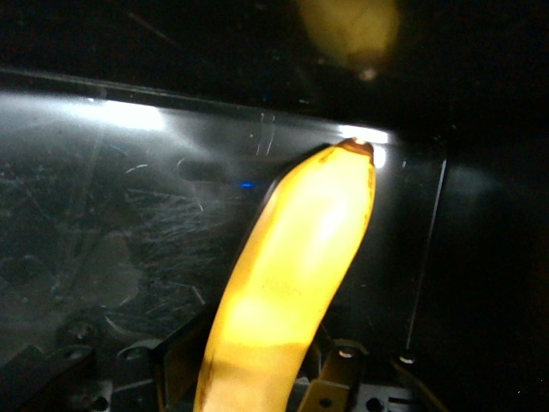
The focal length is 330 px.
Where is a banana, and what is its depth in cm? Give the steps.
Position in the image: (300, 249)
Endpoints: (238, 258), (330, 300)
Size in pixels = √((330 − 238)² + (300 − 258)²) = 101 px
Actual size ≈ 3.5 cm
Depth = focal length × actual size ÷ size in pixels = 330 × 3.5 ÷ 101 = 11.4 cm
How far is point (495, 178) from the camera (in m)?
0.125
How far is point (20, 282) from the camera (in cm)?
14.4
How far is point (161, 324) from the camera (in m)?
0.148
